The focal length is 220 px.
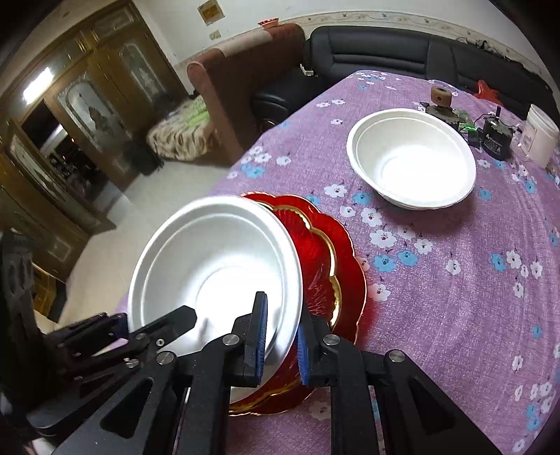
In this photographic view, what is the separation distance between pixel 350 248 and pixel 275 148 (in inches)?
8.87

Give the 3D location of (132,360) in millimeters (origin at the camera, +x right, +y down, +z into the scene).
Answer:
(-74, 61, 79)

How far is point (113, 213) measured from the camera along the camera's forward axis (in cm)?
213.2

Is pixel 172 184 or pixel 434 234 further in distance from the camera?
pixel 172 184

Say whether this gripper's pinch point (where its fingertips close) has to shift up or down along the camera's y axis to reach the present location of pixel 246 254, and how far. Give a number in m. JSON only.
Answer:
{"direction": "up", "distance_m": 0.027}

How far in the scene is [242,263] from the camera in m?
0.162

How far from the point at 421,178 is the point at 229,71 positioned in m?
1.204

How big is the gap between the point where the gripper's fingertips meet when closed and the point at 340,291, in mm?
38

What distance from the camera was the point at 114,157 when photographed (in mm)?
2060

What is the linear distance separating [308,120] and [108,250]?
7.733ft

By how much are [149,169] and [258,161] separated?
2582 mm

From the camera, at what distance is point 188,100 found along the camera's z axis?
2125 mm

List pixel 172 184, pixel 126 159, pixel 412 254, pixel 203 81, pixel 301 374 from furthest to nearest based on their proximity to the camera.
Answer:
pixel 126 159
pixel 172 184
pixel 203 81
pixel 412 254
pixel 301 374

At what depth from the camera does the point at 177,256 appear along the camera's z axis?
0.161 metres

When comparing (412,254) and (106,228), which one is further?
(106,228)

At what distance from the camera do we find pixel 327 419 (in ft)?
0.424

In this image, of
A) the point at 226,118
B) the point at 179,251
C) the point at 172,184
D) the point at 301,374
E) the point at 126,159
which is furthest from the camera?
the point at 126,159

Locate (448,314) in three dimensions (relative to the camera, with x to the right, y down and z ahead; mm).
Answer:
(156, 66, 141)

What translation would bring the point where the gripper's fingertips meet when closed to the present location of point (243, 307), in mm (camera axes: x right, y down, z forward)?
(-25, 11, 21)

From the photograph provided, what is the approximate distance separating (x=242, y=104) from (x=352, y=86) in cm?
94.5

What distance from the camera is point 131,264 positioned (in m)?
1.531

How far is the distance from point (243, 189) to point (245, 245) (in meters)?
0.151

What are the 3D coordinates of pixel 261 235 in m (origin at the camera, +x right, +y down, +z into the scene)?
(-0.009, -0.004, 0.135)

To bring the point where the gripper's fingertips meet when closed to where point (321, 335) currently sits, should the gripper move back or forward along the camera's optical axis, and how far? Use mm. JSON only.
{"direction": "back", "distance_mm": 44}

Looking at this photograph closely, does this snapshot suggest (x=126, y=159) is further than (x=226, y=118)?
Yes

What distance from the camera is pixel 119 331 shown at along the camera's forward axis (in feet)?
0.391

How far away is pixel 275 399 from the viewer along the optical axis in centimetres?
11.2
